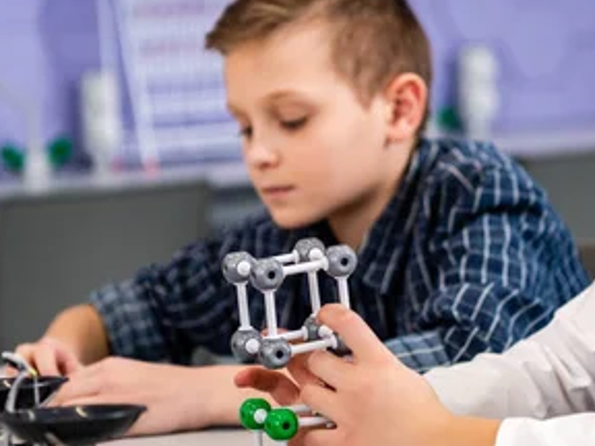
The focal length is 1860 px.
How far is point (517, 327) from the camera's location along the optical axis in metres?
1.65

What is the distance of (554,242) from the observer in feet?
6.03

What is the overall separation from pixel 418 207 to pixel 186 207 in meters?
1.17

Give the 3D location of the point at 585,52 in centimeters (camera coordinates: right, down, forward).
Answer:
(71, -42, 455)

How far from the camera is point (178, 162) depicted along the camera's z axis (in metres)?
3.94

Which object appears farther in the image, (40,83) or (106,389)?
(40,83)

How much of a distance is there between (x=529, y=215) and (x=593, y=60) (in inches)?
111

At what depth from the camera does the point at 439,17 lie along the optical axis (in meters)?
4.32

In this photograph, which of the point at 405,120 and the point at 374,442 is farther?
the point at 405,120

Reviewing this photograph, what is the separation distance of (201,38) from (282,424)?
9.54ft

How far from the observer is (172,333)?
81.1 inches

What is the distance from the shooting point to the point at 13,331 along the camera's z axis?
2.77 meters

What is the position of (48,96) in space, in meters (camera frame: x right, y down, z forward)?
(-0.52, -0.27, 3.92)

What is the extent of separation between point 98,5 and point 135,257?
3.72 feet

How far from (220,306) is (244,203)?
56.0 inches

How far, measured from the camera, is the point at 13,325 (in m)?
2.79

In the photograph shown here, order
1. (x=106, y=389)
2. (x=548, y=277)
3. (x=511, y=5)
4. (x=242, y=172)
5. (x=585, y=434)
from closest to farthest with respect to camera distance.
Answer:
(x=585, y=434), (x=106, y=389), (x=548, y=277), (x=242, y=172), (x=511, y=5)

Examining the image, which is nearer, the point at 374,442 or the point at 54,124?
the point at 374,442

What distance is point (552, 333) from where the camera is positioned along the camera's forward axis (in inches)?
57.6

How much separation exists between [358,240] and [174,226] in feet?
3.43

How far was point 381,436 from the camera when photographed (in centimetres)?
115

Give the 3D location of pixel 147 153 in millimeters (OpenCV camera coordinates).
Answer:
(-315, -146, 3933)

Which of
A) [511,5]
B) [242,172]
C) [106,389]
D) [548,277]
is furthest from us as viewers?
[511,5]
